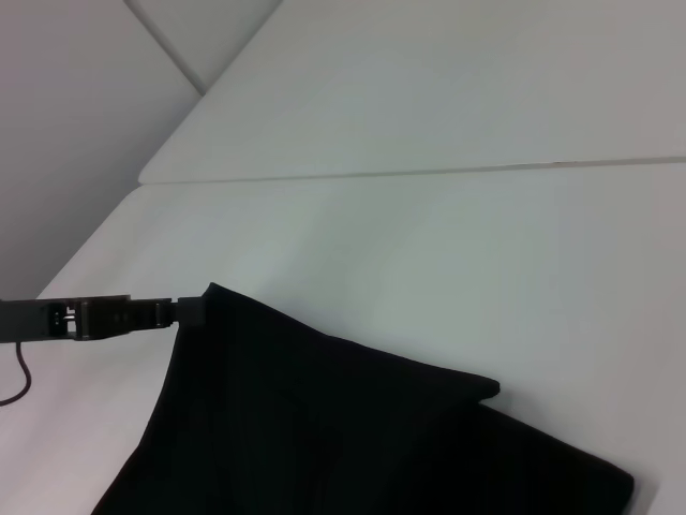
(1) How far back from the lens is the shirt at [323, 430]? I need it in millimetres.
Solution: About 365 millimetres.
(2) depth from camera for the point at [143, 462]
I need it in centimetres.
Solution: About 43.2 centimetres.
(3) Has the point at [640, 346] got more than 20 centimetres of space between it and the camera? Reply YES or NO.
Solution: YES.
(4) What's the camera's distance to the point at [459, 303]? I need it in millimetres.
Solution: About 389 millimetres.
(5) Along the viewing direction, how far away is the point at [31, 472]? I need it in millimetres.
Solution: About 516 millimetres.
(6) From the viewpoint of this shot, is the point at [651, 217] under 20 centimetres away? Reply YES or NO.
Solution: NO.
